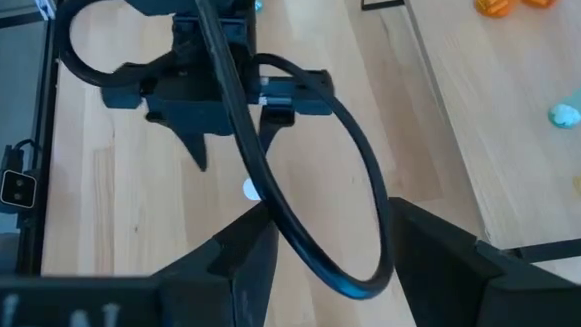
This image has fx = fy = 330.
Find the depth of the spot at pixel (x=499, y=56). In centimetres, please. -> Approximately 29.7 cm.
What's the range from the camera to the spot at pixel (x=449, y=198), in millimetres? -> Its depth is about 397 mm.
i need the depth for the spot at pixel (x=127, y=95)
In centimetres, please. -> The depth is 24.6 cm.
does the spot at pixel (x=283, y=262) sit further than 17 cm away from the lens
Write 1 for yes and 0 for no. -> 1
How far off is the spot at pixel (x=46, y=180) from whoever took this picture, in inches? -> Roughly 17.6 in from the viewpoint.
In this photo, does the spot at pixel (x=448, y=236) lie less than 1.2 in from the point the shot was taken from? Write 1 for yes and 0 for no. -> 0
